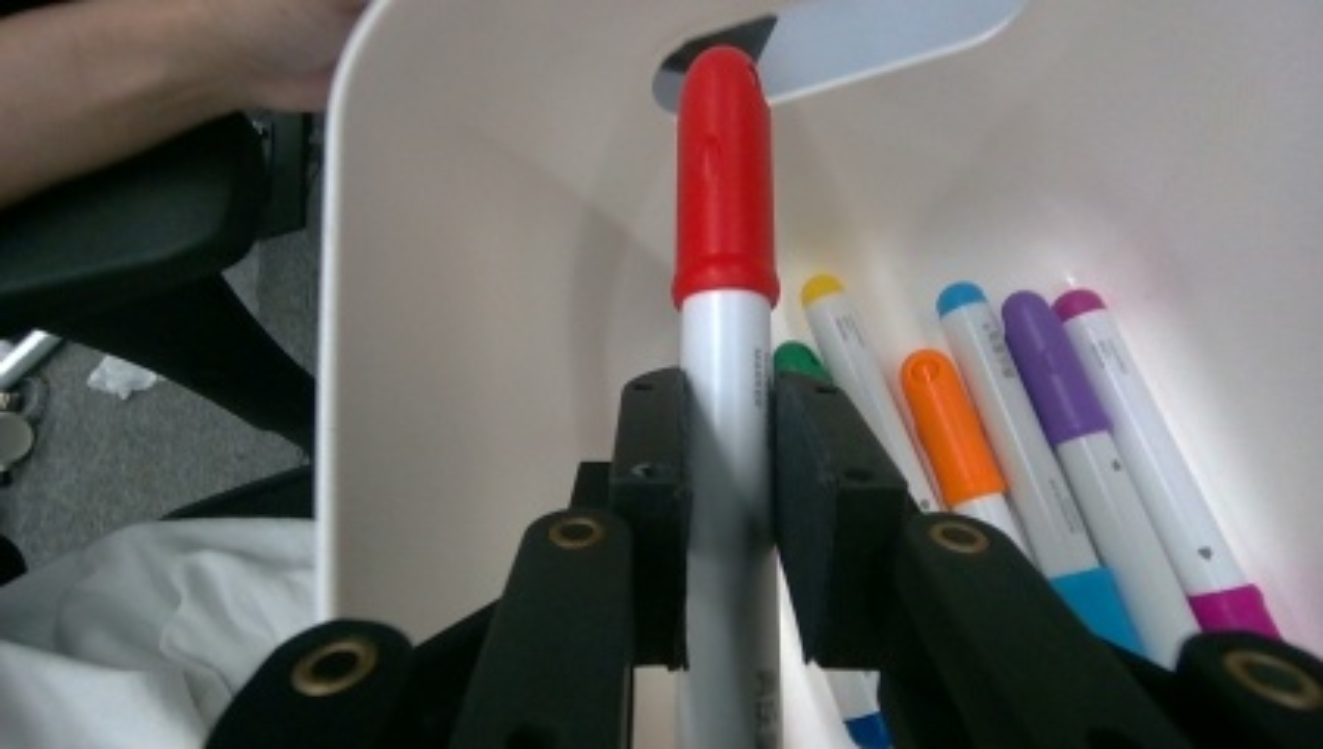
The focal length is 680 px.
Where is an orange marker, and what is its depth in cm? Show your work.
Position in the image: (971, 485)
Edge pixels: (935, 471), (990, 449)
Apparent size = sqrt((990 - 935)^2 + (471 - 449)^2) = 59 px
Real size: about 1.6 cm
Distance = focal length * real size / apparent size = 680 * 1.6 / 59 = 18.4 cm
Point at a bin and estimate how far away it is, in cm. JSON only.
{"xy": [1090, 154], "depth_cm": 18.2}
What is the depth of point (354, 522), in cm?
8.6
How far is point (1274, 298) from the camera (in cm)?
16.1
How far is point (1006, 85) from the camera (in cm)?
16.8
